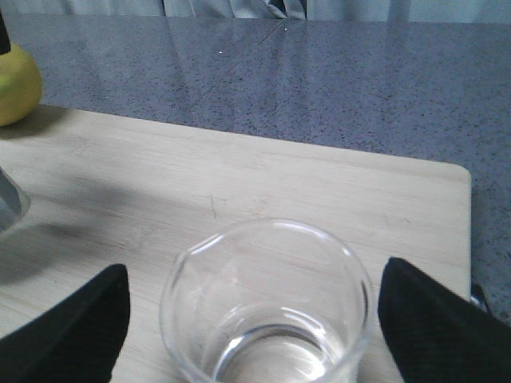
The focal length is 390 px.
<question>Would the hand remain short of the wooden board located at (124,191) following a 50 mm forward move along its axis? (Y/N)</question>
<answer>Y</answer>
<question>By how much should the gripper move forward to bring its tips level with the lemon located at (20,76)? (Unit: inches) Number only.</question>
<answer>7</answer>
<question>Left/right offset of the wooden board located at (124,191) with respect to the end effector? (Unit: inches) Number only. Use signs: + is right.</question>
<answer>-3</answer>
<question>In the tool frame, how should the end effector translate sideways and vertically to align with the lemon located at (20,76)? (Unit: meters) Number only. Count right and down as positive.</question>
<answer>(-0.17, -0.04)</answer>
